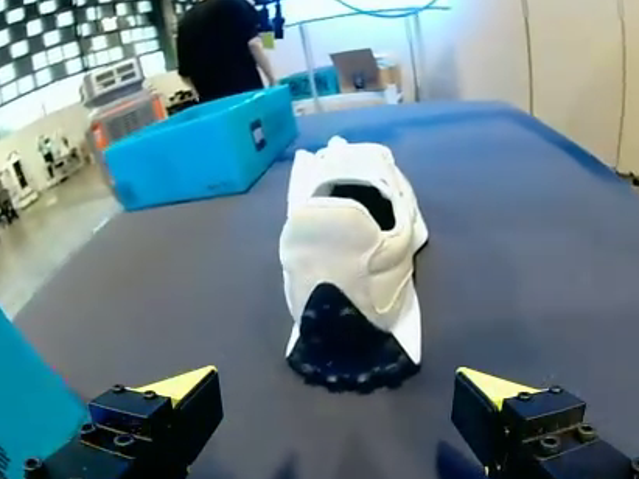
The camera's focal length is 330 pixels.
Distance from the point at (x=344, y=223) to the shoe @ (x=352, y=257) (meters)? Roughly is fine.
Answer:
0.02 m
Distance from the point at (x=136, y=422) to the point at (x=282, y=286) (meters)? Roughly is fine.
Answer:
0.24 m
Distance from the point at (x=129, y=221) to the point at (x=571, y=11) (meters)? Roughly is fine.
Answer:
2.59 m
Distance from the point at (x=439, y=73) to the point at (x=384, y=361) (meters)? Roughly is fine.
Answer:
2.26 m
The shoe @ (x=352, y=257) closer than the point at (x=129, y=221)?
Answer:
Yes
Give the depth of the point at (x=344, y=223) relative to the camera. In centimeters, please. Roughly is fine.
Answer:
16 cm
